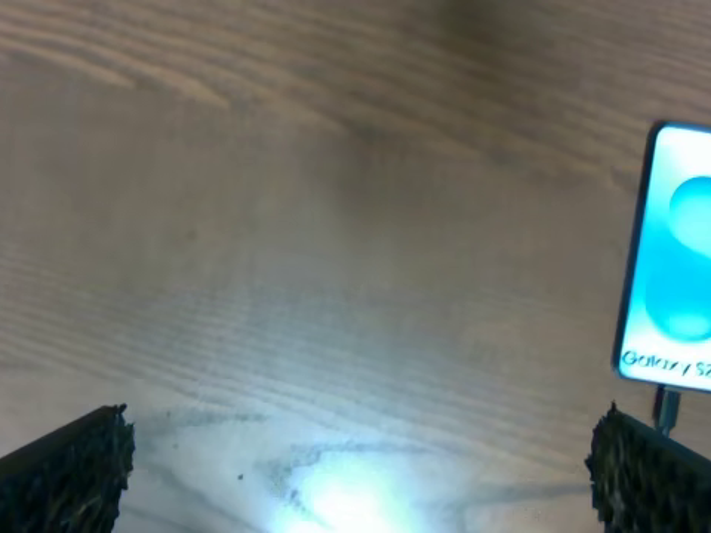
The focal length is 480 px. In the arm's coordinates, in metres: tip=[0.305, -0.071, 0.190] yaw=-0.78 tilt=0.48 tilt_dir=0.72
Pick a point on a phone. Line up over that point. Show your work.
Phone: pixel (708, 165)
Spot straight below the gripper: (350, 328)
Gap right in the image ~ 0.216 m
Gap up in the image ~ 0.101 m
Image right, in the arm's axes = (cos(yaw), sin(yaw)) = (cos(-0.78), sin(-0.78)) = (0.711, -0.703)
Image up, in the arm's axes = (-sin(yaw), cos(yaw)) = (0.703, 0.711)
Move = gap right * image right + gap up * image up = 0.216 * (0.711, -0.703) + 0.101 * (0.703, 0.711) = (0.225, -0.080) m
Target = tip + move = (0.305, -0.071) + (0.225, -0.080) = (0.530, -0.151) m
Length of the move = sqrt(0.225**2 + (-0.080)**2) = 0.239 m
Lined up already (within 0.02 m)? 0.239 >= 0.02, so no
